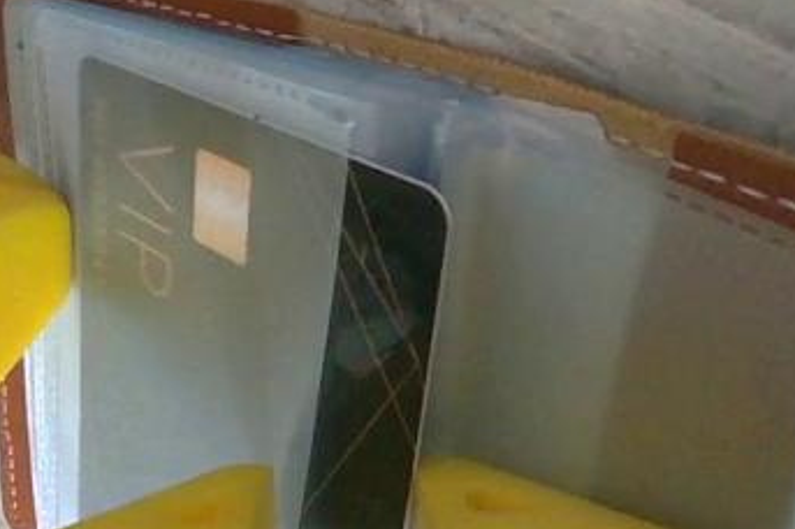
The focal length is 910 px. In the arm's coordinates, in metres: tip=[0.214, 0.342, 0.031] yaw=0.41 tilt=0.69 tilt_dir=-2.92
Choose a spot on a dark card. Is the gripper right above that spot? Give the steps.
Dark card: pixel (362, 367)
Going straight down, the gripper lands at: (360, 486)
Error right in the image ≈ -0.001 m
Error up in the image ≈ 0.013 m
Image right, in the arm's axes = (cos(yaw), sin(yaw)) = (cos(0.41), sin(0.41)) = (0.917, 0.399)
Image up, in the arm's axes = (-sin(yaw), cos(yaw)) = (-0.399, 0.917)
Move = error right * image right + error up * image up = -0.001 * (0.917, 0.399) + 0.013 * (-0.399, 0.917) = (-0.006, 0.012) m
Goal = tip + move = (0.214, 0.342) + (-0.006, 0.012) = (0.208, 0.354) m
Length of the move = sqrt((-0.006)^2 + 0.012^2) = 0.013 m
Lined up (within 0.02 m)? 0.013 < 0.02, so yes
